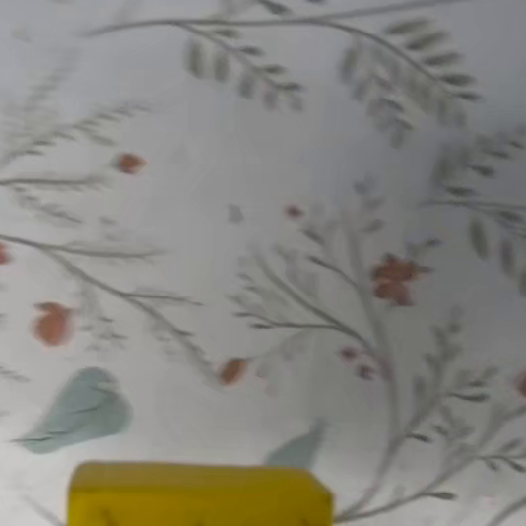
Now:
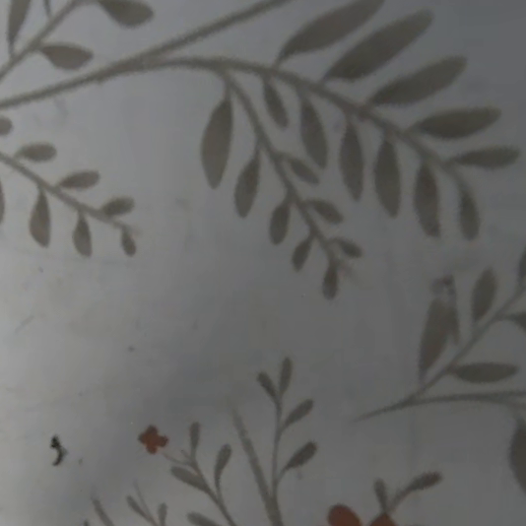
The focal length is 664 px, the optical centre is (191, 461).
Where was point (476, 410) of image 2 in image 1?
[458, 210]
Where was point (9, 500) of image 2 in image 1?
[196, 242]
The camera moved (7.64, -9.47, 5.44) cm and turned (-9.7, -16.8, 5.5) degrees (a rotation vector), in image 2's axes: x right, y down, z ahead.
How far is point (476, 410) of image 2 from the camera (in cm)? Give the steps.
In image 1: (458, 210)
Lens distortion: small, but non-square pixels can throw off triangulation
Depth ≈ 8.6 cm
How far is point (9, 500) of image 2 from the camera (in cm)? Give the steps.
In image 1: (196, 242)
Lens distortion: small, but non-square pixels can throw off triangulation
Depth ≈ 11.0 cm
